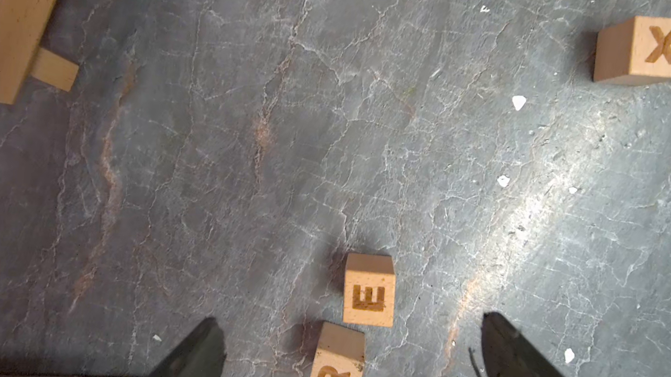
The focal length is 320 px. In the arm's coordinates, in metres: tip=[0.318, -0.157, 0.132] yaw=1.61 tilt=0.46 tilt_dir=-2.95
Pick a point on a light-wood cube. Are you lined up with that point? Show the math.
Light-wood cube: pixel (641, 52)
Going straight down, the gripper lands at: (366, 224)
Gap right in the picture ≈ 0.151 m
Gap up in the picture ≈ 0.097 m
Picture right, in the arm's axes = (cos(yaw), sin(yaw)) = (cos(1.61), sin(1.61)) = (-0.039, 0.999)
Picture up, in the arm's axes = (-sin(yaw), cos(yaw)) = (-0.999, -0.039)
Move = gap right × picture right + gap up × picture up = 0.151 × (-0.039, 0.999) + 0.097 × (-0.999, -0.039) = (-0.103, 0.147) m
Target = tip + move = (0.318, -0.157) + (-0.103, 0.147) = (0.215, -0.010) m
Distance to move = √((-0.103)² + 0.147²) = 0.179 m
Lined up (within 0.02 m)? 0.179 ≥ 0.02, so no
